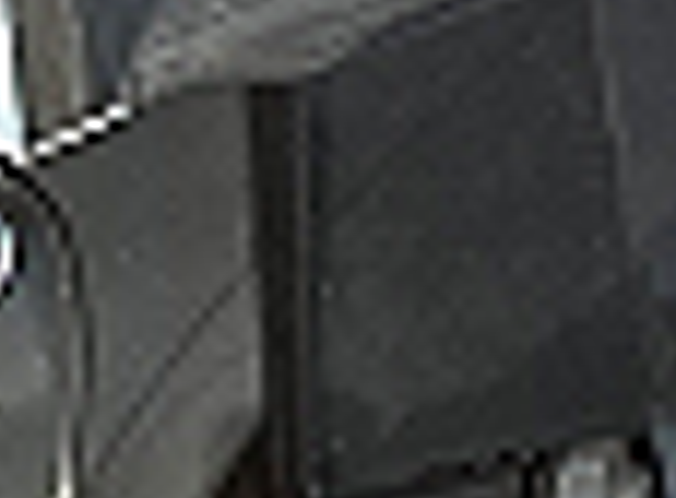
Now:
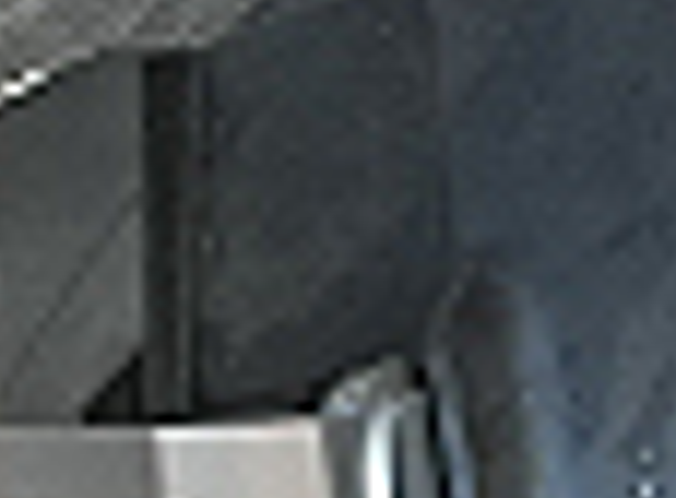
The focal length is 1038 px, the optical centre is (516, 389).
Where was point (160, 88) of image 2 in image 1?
[265, 120]
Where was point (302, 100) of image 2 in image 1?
[432, 131]
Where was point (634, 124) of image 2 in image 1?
out of view
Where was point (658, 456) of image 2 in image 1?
out of view
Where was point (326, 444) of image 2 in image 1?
out of view
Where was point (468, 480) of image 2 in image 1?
out of view
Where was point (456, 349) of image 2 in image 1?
out of view
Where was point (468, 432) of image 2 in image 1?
out of view
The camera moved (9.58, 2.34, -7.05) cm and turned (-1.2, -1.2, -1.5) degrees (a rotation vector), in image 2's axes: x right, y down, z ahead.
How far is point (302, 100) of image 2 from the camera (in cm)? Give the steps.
Same point in image 1: (432, 131)
Lens distortion: small
Without the rotation = (432, 131) rotated by (1.2, 1.2, 1.5) degrees = (461, 106)
Disparity in x = 461 - 302 = 159 px
Pixels from centre = 461 - 516 = -55 px
Depth = (focal length * move right - pixels from centre * move ahead) / disparity = (1038 * 9.58 - (-55) * (-7.05)) / 159 = (9944.04 - 387.75) / 159 = 9556.29 / 159 = 60.1 cm
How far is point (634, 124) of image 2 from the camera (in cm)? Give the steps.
Same point in image 1: out of view, so can't triangulate
Estimated depth ~ 47.0 cm
